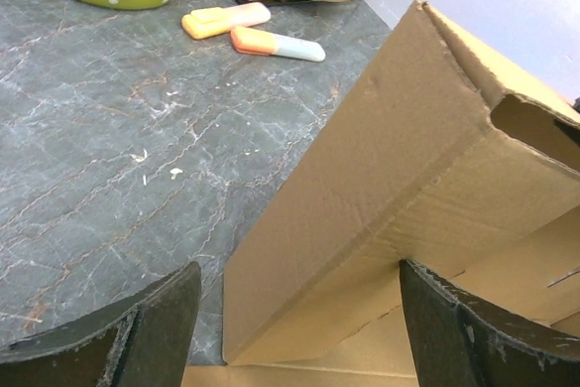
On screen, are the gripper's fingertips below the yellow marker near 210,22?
Yes.
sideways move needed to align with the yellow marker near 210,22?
3.3 inches left.
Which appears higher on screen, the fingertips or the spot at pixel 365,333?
The fingertips.
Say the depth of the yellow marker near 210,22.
13.9 inches.
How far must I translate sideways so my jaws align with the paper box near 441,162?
1.5 inches right.
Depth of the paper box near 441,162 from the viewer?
4.1 inches.
